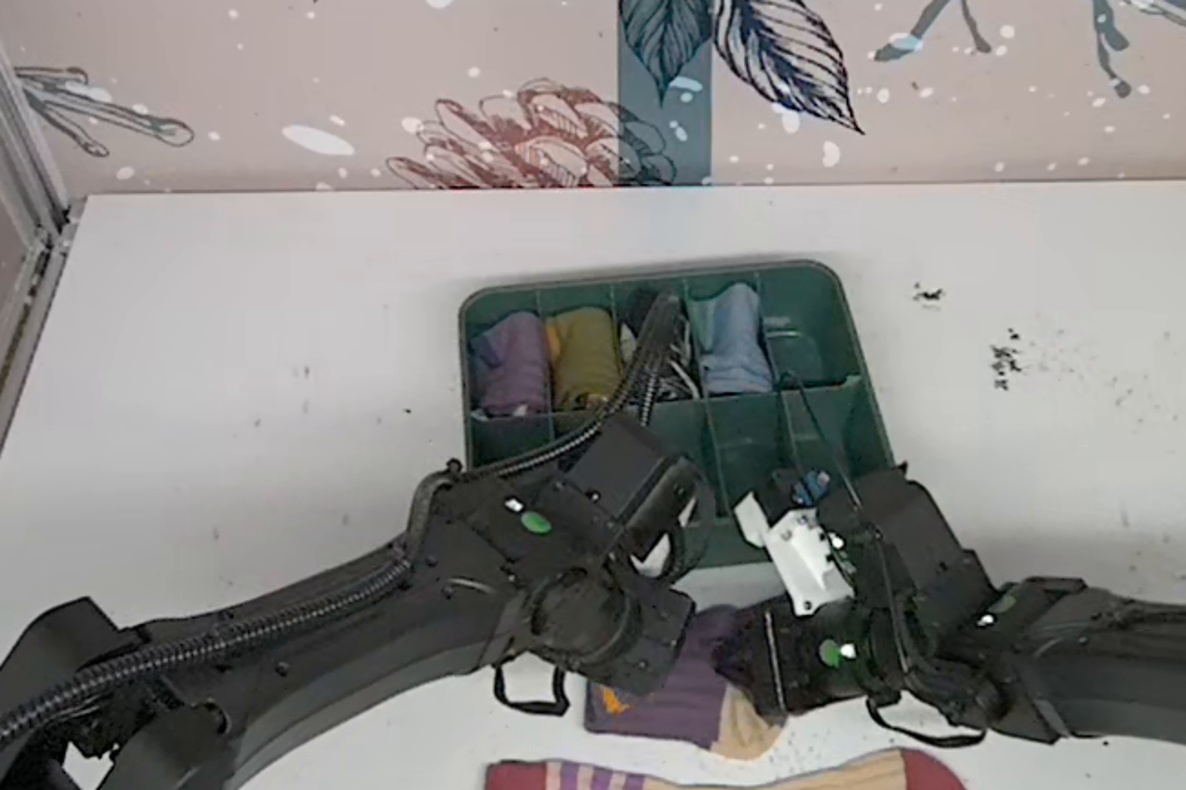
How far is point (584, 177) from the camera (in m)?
1.25
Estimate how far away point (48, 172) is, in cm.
122.9
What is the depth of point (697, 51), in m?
1.16
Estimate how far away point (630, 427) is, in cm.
70.5
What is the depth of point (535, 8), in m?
1.11
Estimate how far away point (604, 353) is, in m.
1.03
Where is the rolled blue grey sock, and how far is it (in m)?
(736, 360), 1.021 m
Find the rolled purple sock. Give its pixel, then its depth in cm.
(520, 358), 102.3 cm
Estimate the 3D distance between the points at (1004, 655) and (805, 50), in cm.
63.8
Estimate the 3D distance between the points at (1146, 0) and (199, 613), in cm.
94.3
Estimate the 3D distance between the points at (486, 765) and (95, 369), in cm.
49.3
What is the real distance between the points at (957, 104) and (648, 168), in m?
0.29
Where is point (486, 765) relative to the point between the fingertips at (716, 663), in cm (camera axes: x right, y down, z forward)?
-15.5, 6.3, -2.0
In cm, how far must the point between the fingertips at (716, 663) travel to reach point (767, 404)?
20.6
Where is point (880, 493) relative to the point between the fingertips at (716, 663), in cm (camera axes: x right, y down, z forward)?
7.7, -13.8, -16.8
